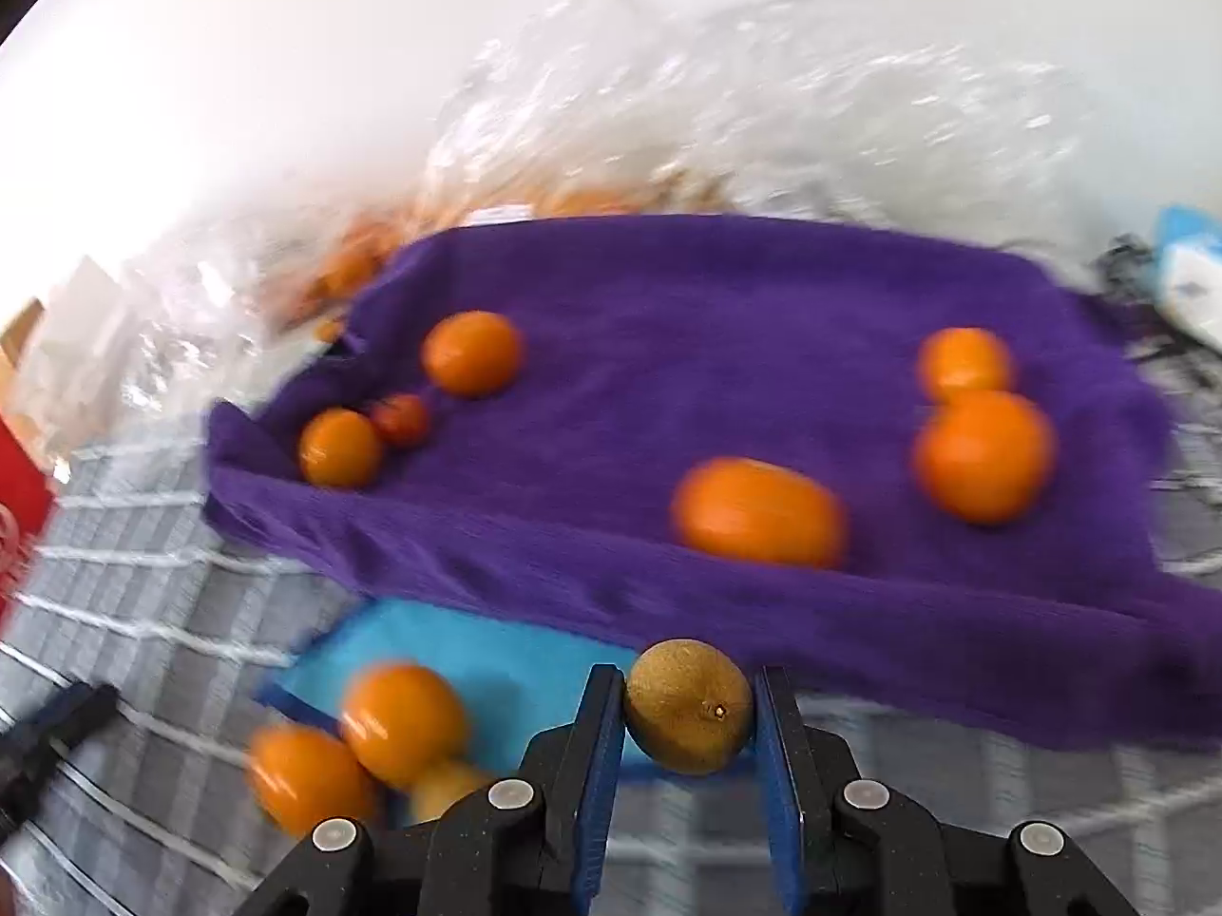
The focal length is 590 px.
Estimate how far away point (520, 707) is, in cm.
15.3
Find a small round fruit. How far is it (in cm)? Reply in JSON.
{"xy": [689, 720], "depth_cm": 10.2}
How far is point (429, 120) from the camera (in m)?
0.333
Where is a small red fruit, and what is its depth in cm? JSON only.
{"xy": [402, 419], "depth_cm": 20.6}
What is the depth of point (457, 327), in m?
0.219
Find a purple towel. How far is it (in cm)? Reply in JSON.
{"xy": [773, 345], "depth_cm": 23.8}
